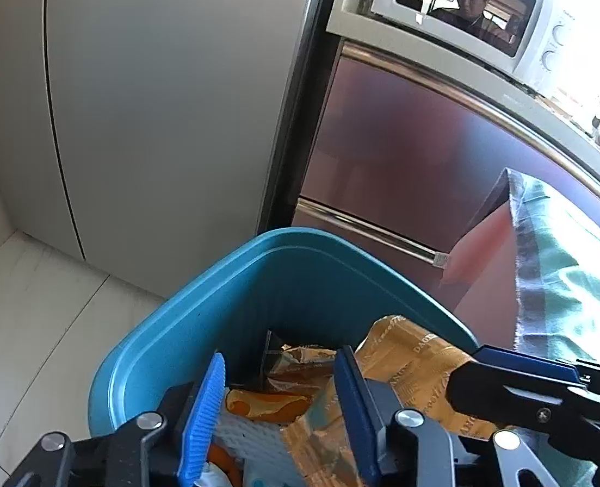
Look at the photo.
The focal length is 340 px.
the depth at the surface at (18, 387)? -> 59.6 centimeters
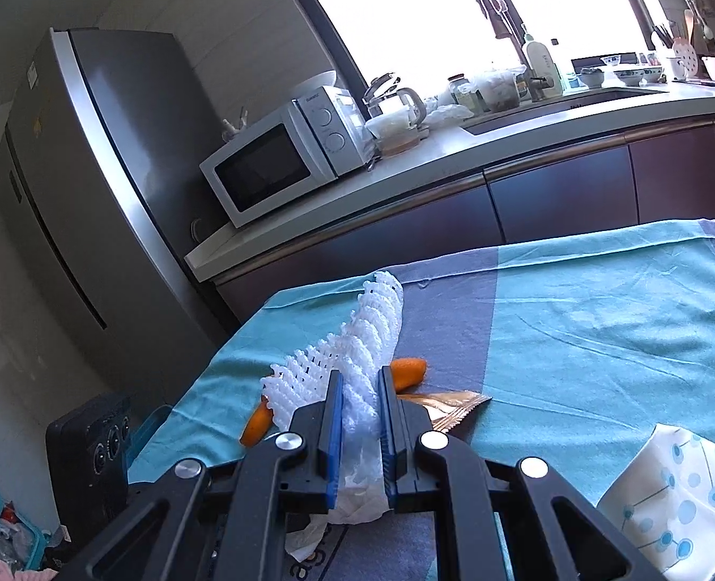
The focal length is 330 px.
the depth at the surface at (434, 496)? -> 6.3 centimeters
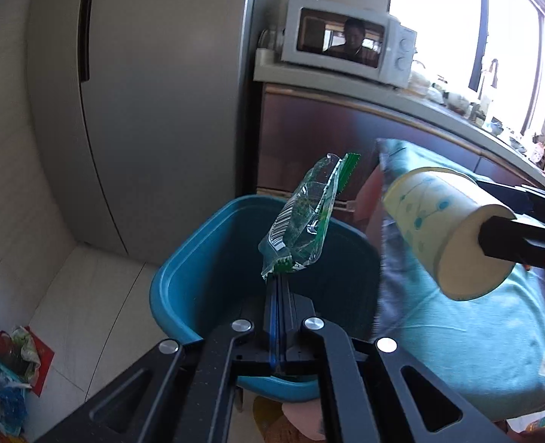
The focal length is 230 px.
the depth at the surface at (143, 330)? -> 73.5 centimeters
